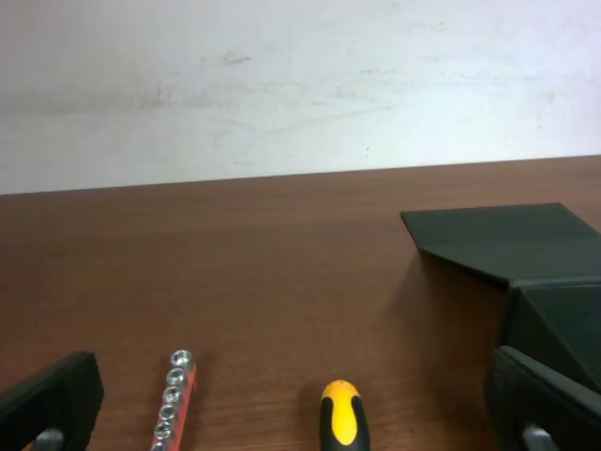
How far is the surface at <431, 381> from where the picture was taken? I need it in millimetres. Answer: 291 mm
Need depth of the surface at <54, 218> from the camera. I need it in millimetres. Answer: 517 mm
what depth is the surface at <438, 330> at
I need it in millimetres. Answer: 334 mm
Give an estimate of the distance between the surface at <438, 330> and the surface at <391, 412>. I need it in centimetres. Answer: 9.1 cm
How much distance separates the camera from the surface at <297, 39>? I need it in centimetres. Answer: 52.3 cm
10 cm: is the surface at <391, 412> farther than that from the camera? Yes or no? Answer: yes
